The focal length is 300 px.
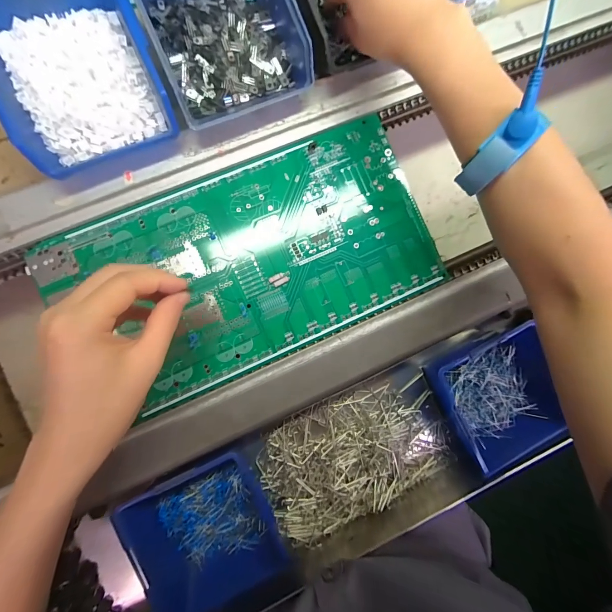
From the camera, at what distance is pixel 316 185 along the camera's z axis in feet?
1.00

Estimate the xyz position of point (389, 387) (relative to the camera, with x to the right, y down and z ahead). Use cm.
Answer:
(9.8, 9.6, 35.7)

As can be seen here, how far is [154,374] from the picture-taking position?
19.6 centimetres

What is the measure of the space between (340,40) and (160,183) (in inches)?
8.99

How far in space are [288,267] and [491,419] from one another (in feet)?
0.92

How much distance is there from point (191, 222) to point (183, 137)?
0.253ft

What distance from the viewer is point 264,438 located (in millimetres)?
339

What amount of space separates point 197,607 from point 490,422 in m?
0.35

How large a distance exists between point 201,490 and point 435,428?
26.5cm

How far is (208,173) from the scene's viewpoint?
29.6cm

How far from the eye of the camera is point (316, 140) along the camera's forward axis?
1.006 feet

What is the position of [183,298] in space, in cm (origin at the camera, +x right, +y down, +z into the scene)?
(-8.6, -0.5, 21.5)

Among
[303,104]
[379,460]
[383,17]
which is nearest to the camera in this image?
[383,17]

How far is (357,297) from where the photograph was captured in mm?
305

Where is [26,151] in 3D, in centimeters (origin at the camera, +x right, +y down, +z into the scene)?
(-21.4, -11.8, 23.3)

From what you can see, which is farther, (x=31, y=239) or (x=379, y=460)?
(x=379, y=460)

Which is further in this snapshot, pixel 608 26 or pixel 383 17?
pixel 608 26

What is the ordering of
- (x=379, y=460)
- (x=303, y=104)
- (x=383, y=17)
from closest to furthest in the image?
(x=383, y=17) < (x=303, y=104) < (x=379, y=460)

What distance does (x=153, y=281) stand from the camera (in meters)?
0.19

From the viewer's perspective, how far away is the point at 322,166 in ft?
1.01

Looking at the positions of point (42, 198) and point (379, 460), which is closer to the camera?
point (42, 198)

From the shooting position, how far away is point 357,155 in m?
0.31

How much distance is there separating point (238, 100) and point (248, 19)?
7.1cm
